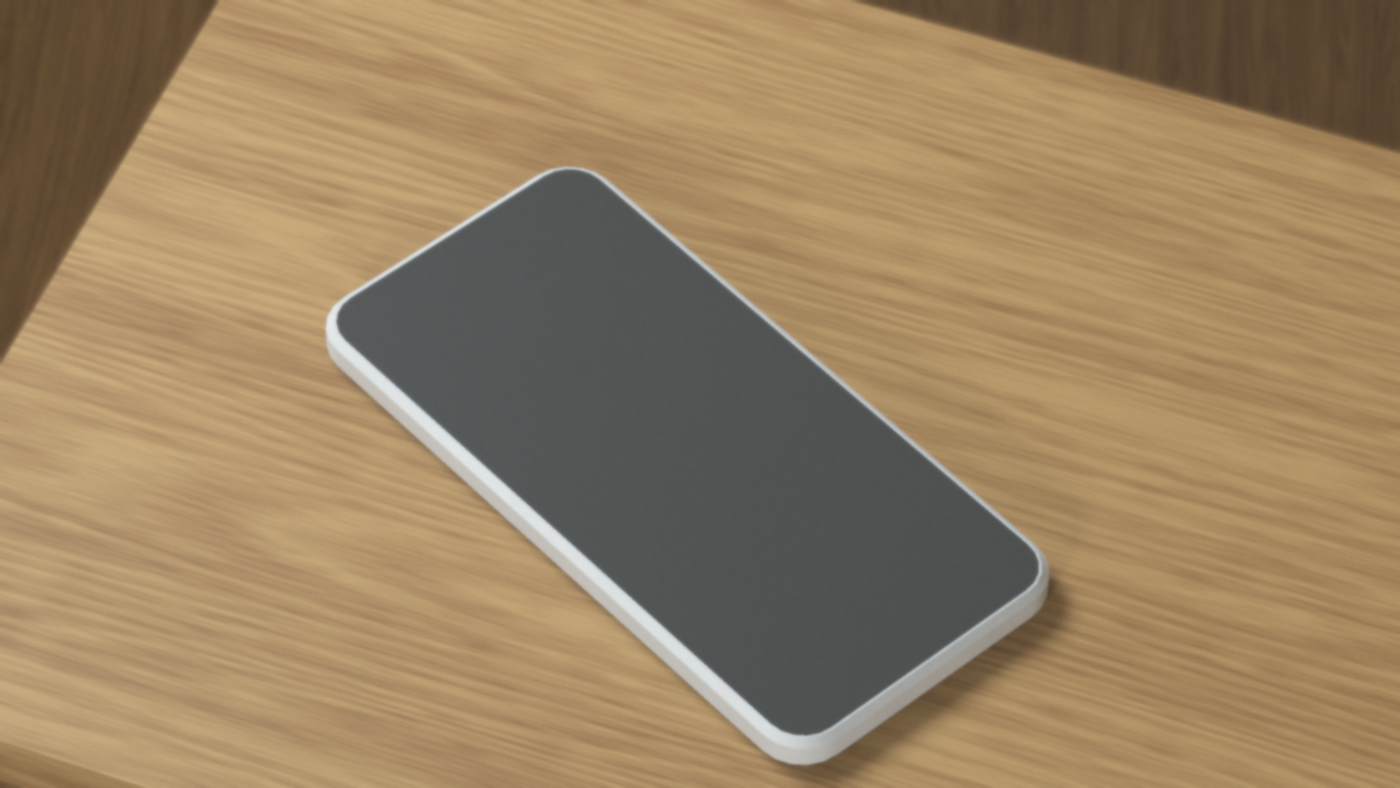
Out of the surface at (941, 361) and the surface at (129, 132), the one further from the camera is the surface at (129, 132).
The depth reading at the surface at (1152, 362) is 1.2 m.
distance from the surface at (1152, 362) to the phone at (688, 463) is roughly 0.1 m
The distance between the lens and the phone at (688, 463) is 1.2 m.
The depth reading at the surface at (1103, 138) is 1.3 m.
